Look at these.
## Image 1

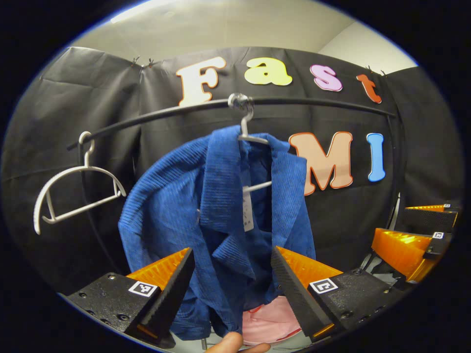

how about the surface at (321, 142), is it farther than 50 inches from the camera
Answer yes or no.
no
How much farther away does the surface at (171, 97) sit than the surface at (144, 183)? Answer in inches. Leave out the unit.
19.2
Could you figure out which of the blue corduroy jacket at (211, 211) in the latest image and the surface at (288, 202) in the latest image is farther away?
surface at (288, 202) in the latest image
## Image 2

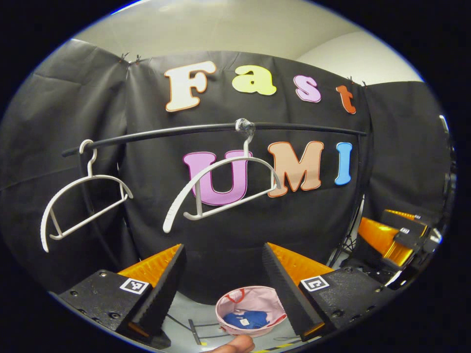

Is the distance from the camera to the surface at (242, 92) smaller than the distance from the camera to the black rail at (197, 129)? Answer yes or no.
no
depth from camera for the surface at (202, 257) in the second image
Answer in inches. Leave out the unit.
28.3
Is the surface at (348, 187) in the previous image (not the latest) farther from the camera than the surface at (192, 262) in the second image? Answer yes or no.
no
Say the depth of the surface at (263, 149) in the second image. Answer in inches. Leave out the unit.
28.2
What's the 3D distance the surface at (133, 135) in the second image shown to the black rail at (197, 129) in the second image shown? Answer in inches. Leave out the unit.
5.0
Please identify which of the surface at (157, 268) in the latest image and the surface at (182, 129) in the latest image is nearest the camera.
surface at (157, 268) in the latest image
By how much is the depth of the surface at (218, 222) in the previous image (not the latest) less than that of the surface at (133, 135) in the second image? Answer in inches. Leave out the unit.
3.1
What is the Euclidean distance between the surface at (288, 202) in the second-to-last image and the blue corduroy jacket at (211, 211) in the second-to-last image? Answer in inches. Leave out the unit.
5.6
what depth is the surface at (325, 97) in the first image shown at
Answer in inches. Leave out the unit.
23.2
